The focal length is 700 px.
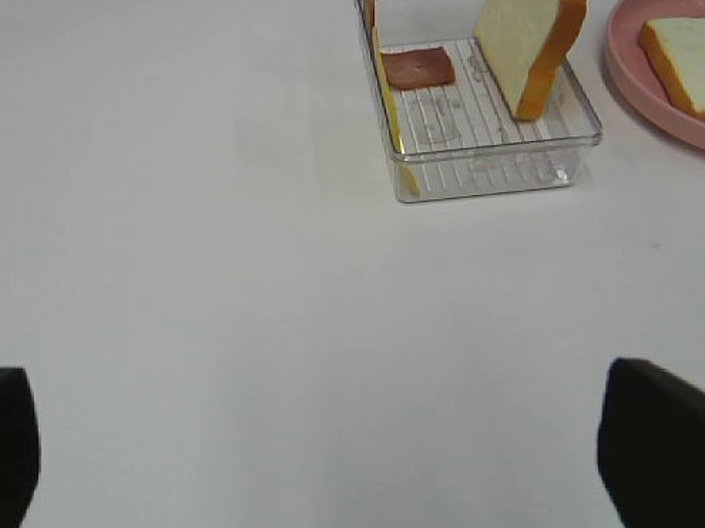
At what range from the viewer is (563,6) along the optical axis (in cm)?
44.5

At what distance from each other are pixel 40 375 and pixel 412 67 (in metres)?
0.350

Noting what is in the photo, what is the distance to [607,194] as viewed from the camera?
18.79 inches

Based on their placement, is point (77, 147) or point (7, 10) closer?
point (77, 147)

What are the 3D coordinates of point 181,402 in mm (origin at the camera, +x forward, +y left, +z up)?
(384, 93, -75)

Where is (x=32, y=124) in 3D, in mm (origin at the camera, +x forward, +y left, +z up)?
(520, 243, 106)

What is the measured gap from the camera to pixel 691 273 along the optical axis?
0.437m

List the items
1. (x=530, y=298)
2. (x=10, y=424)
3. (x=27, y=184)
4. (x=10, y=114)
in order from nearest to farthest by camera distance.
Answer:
(x=10, y=424) → (x=530, y=298) → (x=27, y=184) → (x=10, y=114)

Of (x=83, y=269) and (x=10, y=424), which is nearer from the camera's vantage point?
(x=10, y=424)

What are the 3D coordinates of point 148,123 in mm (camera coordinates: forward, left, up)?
(521, 154, 107)

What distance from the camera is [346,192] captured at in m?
0.478

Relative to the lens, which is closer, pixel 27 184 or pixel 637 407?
pixel 637 407

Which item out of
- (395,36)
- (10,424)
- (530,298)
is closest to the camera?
(10,424)

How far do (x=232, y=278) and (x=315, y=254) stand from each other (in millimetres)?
54

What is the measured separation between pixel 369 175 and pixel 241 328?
14.7 centimetres

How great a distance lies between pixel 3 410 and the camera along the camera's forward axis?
106 millimetres

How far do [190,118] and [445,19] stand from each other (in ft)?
0.736

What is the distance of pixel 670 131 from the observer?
502 mm

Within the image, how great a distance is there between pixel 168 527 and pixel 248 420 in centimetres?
6.4

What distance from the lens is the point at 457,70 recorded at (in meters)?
0.557

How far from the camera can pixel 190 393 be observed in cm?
38.7

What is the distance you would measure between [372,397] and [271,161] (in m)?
0.196

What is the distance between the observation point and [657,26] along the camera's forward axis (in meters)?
0.547
